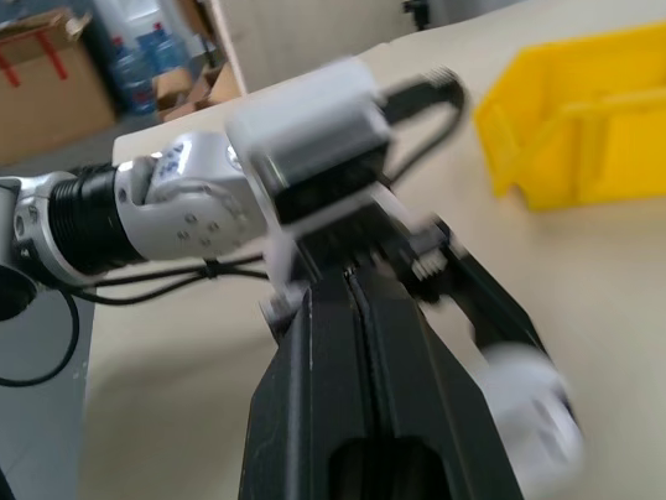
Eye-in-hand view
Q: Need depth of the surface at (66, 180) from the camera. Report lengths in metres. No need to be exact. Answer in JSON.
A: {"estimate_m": 0.28}
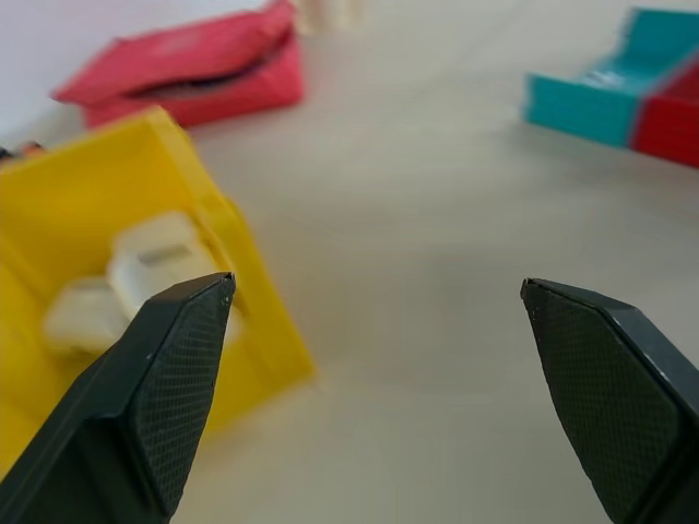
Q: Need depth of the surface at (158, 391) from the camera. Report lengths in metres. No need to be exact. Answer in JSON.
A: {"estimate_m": 0.06}
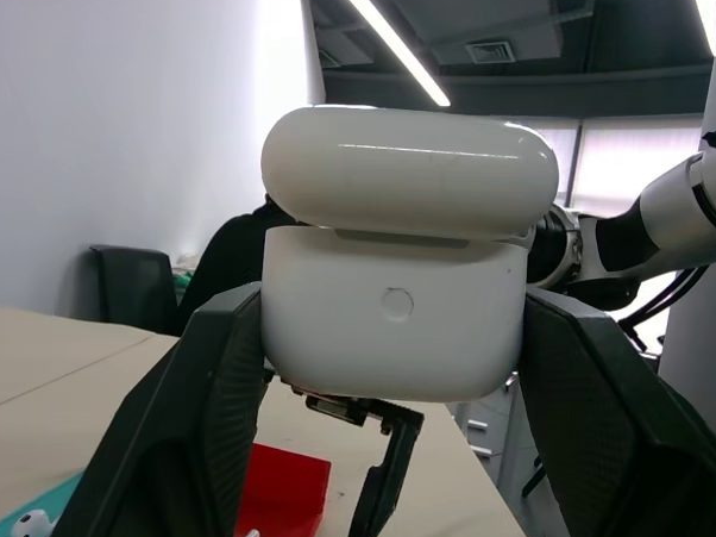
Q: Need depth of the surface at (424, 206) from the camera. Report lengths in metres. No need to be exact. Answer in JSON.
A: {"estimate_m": 0.08}
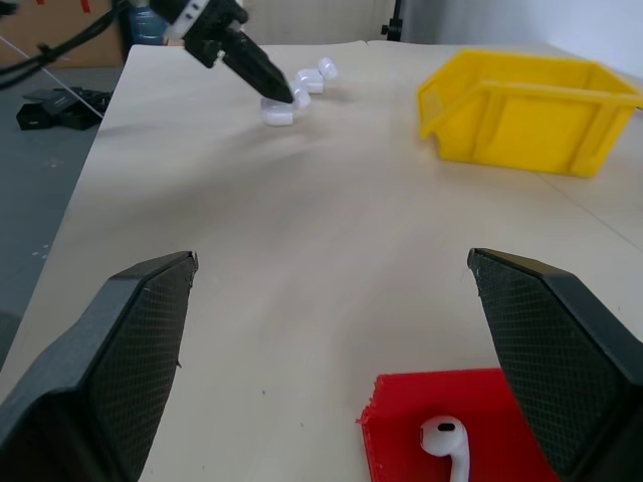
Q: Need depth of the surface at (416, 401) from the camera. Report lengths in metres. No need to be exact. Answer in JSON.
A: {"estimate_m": 0.18}
